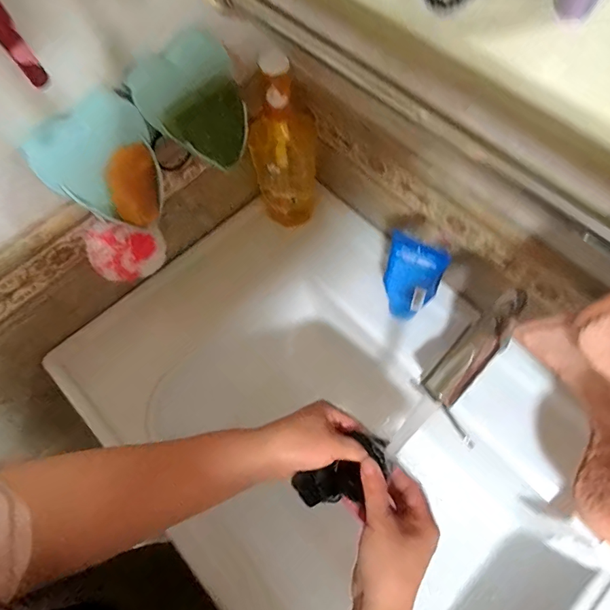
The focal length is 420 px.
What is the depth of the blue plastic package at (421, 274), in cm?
51.9
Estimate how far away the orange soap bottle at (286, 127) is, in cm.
54.3
